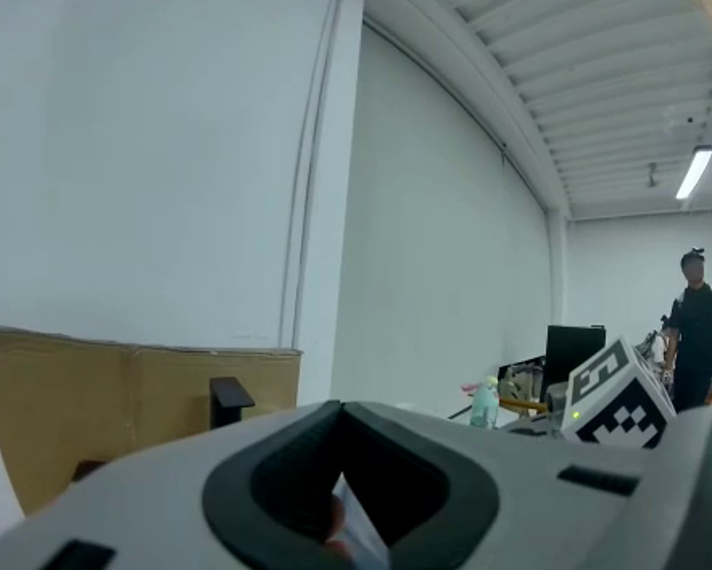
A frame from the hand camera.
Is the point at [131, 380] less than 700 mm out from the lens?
Yes.
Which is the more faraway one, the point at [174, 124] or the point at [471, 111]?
The point at [471, 111].
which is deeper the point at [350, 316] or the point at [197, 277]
The point at [350, 316].
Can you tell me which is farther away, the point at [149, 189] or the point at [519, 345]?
The point at [519, 345].
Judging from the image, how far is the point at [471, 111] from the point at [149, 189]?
2175 mm.
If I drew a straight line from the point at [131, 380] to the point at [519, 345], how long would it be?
2691 mm.
